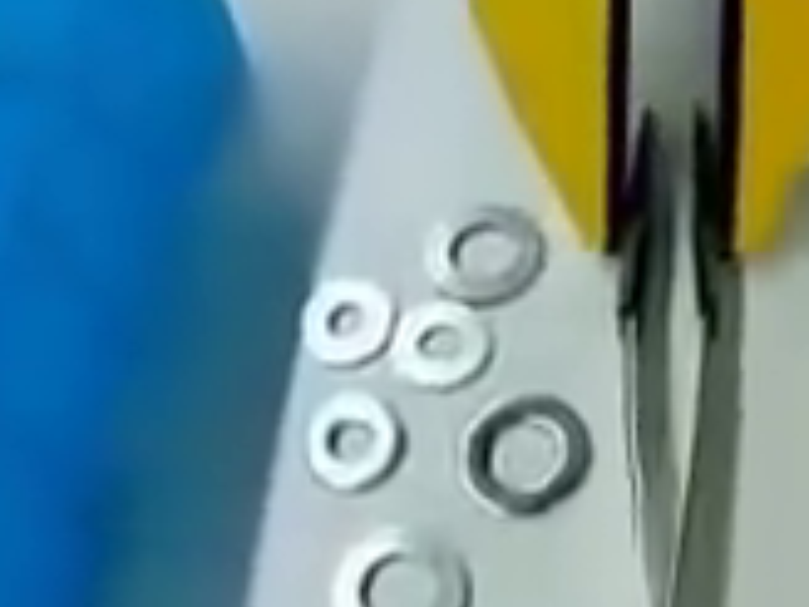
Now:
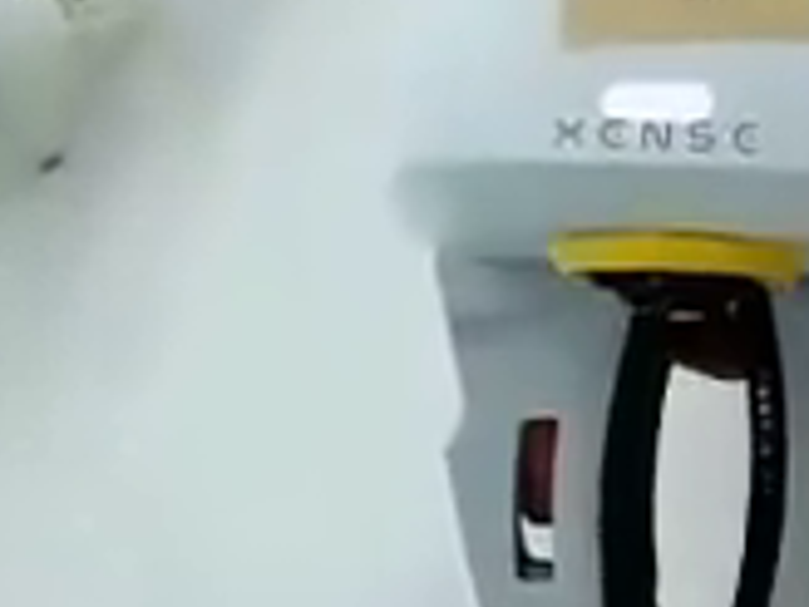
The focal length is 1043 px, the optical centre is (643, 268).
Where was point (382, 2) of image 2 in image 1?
out of view
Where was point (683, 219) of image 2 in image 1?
moved
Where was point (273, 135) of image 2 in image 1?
out of view
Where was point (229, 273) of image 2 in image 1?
out of view
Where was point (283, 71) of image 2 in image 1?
out of view
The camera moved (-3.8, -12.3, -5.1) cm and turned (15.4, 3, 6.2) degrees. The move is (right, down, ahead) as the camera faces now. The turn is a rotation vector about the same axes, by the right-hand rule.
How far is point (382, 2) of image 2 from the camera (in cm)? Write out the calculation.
In image 1: out of view, so can't triangulate
Depth by eye ~ 60.6 cm
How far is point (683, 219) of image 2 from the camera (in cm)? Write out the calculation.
In image 1: it moved, so can't triangulate
Depth by eye ~ 10.0 cm
